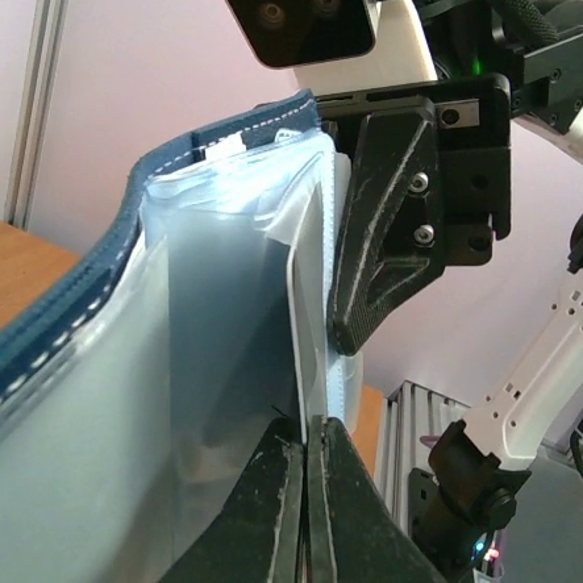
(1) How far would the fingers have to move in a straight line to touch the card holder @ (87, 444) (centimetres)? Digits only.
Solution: 3.8
